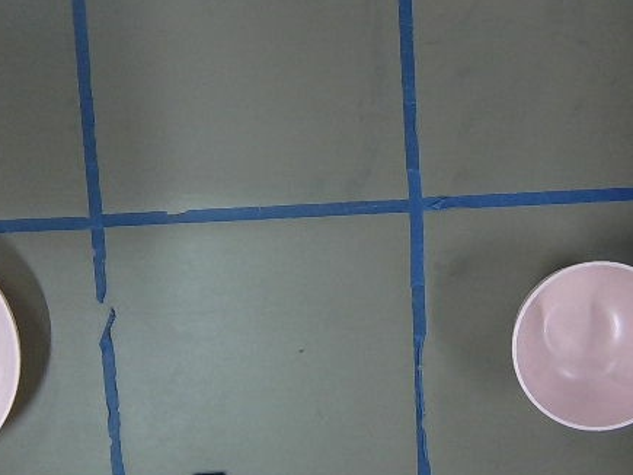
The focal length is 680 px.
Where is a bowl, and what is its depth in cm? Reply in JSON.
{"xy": [598, 334], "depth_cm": 52.5}
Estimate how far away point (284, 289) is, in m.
0.524
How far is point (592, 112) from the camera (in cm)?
50.7
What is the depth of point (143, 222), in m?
0.518
